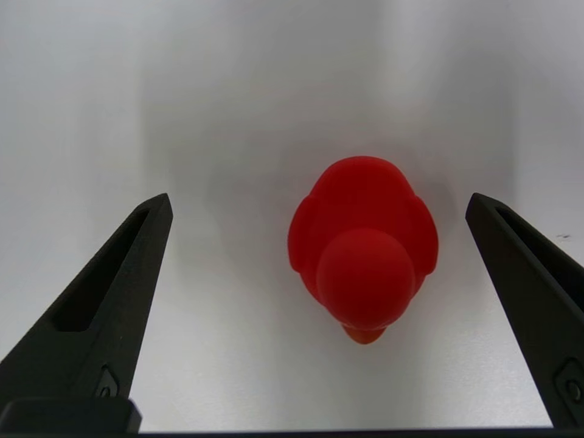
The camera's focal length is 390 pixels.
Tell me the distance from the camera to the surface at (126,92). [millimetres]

153 mm

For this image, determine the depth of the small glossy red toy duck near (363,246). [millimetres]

107 mm

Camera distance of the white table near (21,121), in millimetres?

158 mm

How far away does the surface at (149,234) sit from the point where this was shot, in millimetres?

99 mm

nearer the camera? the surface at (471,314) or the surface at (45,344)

The surface at (45,344)

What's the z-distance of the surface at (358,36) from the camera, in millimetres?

142 mm

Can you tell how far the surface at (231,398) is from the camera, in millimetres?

146 mm

